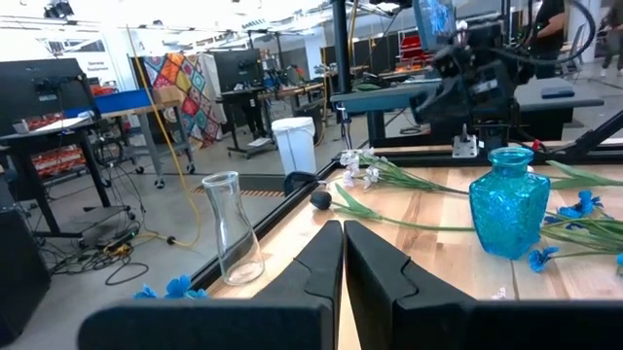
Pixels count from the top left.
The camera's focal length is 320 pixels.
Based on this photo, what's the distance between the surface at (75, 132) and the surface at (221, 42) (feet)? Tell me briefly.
roughly 12 feet
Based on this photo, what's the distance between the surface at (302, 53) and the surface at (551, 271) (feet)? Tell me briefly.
roughly 18 feet
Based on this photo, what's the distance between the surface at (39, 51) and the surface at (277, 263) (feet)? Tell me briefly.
roughly 19 feet
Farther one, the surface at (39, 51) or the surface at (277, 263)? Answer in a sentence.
I think the surface at (39, 51).
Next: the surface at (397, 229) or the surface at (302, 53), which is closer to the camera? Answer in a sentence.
The surface at (397, 229) is in front.
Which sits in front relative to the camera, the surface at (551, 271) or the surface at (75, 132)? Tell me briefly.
Closer: the surface at (551, 271)
